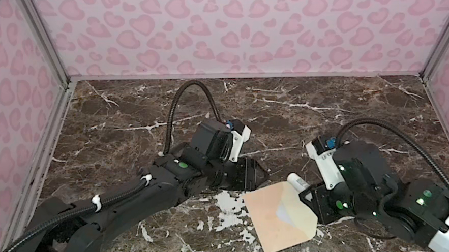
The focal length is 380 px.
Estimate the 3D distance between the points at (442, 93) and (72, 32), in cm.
116.2
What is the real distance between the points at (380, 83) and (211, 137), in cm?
75.6
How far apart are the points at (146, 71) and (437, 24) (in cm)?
90.7
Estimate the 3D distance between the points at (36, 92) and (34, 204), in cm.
34.5
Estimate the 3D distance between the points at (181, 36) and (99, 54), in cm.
27.8
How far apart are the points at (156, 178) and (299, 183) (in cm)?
30.8
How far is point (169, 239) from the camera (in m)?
0.898
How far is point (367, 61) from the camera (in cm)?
123.1
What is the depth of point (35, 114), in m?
1.131
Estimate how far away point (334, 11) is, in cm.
109.1
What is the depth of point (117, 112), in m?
1.147
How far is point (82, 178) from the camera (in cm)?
100.2
